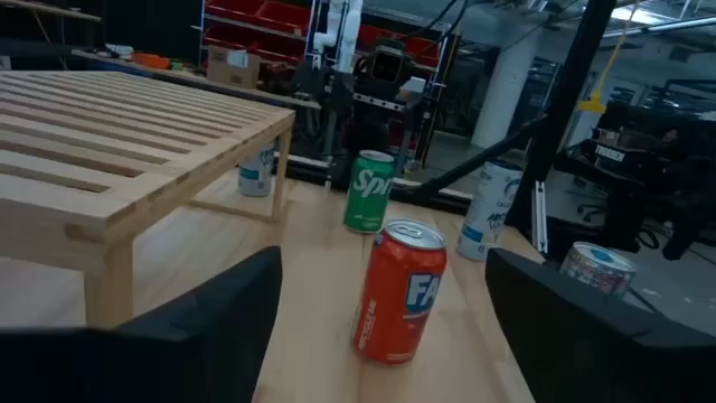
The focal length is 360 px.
What is the real-world size of the blue-and-silver can seen at (500, 174) at its longest? Answer in a sentence.
I make the blue-and-silver can seen at (500, 174) about 15.6 cm.

Depth comparison between the red can seen at (408, 256) and the green can seen at (371, 180): which is farther? Answer in a sentence.
The green can, it's more distant.

How wide is the green can seen at (371, 180) where the fingers would close on it? Answer in a sentence.
It measures about 6.0 cm.

What is the real-world size of the red can seen at (408, 256) at its longest? Tell me briefly.
around 12.9 cm

Give me the width of the red can seen at (408, 256), please. Answer in a sentence.
I'd put it at 6.1 cm.

Estimate the actual length of the green can seen at (371, 180). Tell me briefly.
Looks like 12.9 cm.

Would the blue-and-silver can seen at (500, 174) make it through a 8 cm-wide passage?
Yes.

